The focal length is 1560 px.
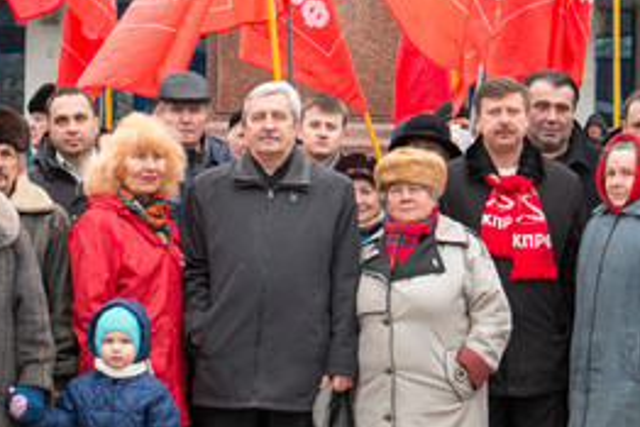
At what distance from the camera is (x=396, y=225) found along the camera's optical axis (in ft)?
19.8

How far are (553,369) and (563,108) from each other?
1.19 meters

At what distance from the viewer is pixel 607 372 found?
6039 millimetres

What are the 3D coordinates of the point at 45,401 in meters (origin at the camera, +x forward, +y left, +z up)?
(5.72, 1.01, -0.69)

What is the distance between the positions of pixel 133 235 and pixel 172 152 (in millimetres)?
366

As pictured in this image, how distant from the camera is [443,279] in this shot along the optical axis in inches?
235

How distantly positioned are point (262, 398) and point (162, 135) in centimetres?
109

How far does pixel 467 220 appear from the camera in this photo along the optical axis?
6.35 meters

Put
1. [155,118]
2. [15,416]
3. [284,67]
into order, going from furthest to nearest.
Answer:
[284,67] → [155,118] → [15,416]

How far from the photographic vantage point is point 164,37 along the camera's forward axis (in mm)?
7816

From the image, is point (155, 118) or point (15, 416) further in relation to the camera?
point (155, 118)

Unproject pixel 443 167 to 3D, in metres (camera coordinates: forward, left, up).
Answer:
(6.02, -0.48, 0.18)

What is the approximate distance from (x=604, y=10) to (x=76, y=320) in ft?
58.5

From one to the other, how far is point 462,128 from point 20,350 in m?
3.17

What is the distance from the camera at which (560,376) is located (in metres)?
6.28

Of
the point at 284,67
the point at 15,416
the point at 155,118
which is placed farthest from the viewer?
the point at 284,67

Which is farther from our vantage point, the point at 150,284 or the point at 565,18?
the point at 565,18

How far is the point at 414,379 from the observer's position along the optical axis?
5.95m

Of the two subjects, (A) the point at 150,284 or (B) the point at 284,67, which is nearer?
(A) the point at 150,284

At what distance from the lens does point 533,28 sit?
27.7 ft

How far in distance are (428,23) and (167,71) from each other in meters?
1.49

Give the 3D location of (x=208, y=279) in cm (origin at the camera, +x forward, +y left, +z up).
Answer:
(605, 43, -26)

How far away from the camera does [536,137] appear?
6.78 metres
